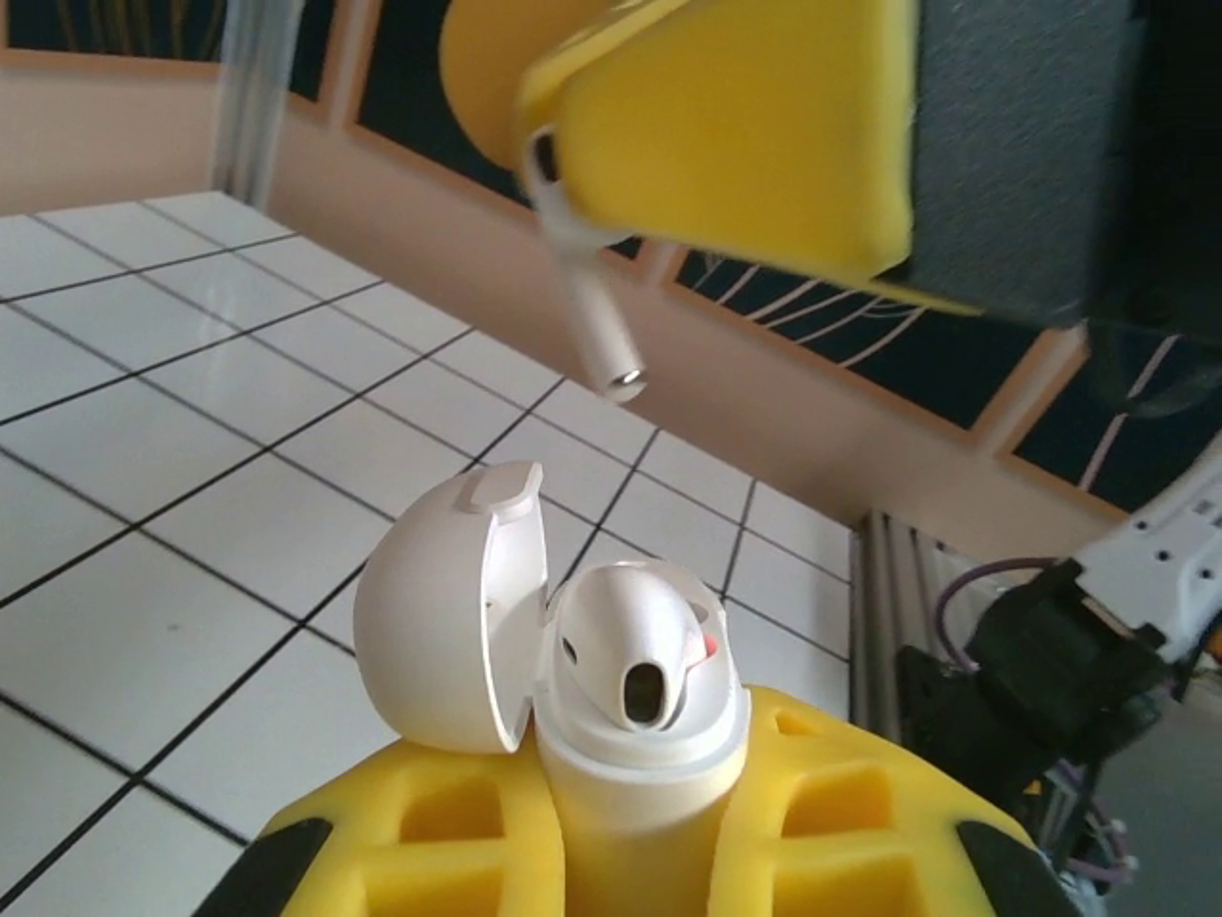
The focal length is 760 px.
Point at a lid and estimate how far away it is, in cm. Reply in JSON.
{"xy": [442, 621], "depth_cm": 6.5}
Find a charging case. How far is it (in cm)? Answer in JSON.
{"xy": [640, 793], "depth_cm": 6.4}
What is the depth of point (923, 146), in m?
0.078
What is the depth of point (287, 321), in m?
0.594
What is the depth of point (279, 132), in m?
0.758
